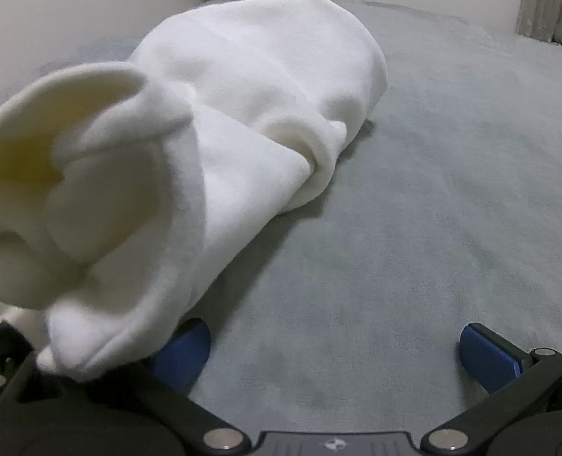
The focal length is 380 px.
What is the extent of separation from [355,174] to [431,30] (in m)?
0.741

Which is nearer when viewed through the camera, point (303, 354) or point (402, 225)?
point (303, 354)

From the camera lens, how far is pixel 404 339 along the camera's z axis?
0.440ft

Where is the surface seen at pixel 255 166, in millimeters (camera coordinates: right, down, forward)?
(-11, -25, 155)

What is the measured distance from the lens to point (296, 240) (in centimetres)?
18.0

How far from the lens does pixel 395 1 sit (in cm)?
200.7

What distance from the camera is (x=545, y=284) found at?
5.87 inches

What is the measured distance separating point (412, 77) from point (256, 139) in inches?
12.81

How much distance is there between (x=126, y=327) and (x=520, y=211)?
0.218 metres

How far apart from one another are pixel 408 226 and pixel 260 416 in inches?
4.74

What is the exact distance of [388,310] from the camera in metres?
0.145

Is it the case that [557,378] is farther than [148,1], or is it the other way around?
[148,1]

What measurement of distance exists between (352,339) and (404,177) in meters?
0.124

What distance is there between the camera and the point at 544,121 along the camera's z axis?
0.333 meters

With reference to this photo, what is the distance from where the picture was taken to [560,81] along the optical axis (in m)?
0.526

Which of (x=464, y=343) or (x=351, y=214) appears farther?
(x=351, y=214)

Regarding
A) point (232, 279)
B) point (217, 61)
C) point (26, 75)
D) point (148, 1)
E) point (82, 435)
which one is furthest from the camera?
point (148, 1)

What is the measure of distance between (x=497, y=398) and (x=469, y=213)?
0.503 ft

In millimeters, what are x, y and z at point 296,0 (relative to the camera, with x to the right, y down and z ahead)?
(6, -157, 229)

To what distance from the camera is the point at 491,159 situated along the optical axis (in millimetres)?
249

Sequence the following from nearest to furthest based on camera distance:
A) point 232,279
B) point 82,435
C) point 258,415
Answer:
point 82,435
point 258,415
point 232,279

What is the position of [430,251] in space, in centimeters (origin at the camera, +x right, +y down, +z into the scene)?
(7.1, 1.1, 17.1)

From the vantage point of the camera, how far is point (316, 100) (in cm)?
20.6
